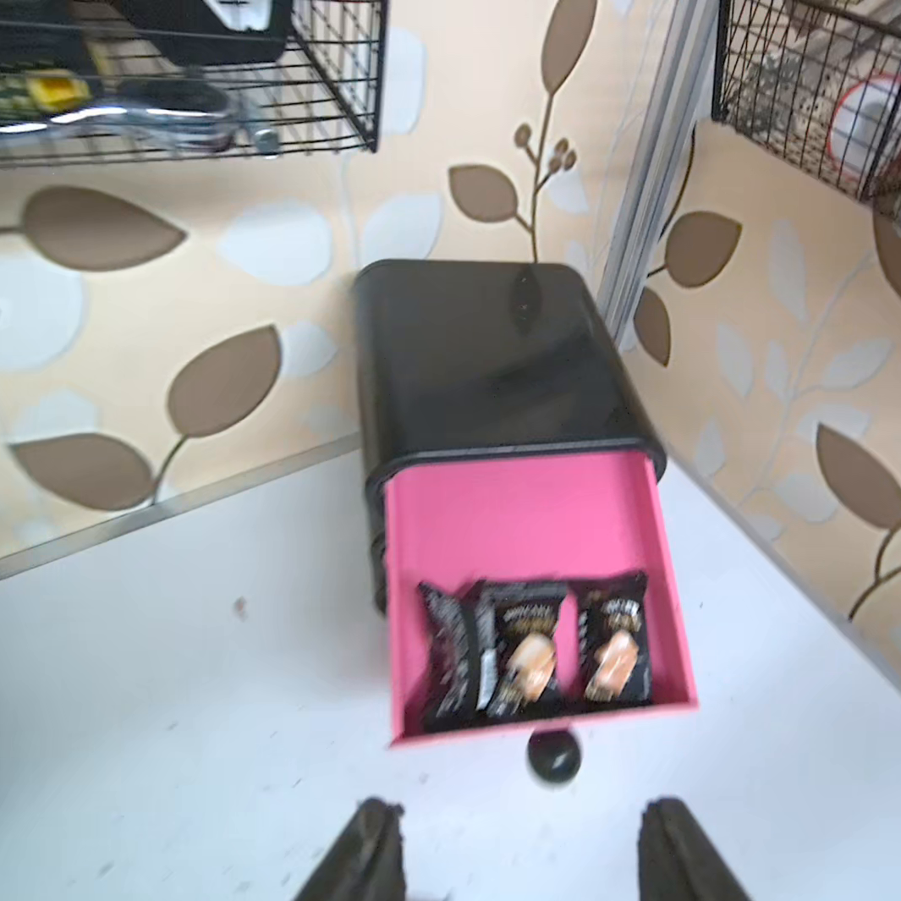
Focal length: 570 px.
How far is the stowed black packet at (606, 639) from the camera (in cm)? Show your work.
Real size ≈ 4.1 cm
Edge pixels: (579, 641), (647, 637)
Size in pixels = √((647 − 579)² + (641 − 637)²) = 68 px
Depth = focal length × real size ÷ size in pixels = 570 × 4.1 ÷ 68 = 34.4 cm
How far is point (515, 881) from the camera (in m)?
0.36
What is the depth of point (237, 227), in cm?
39.9
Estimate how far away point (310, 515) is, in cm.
50.3
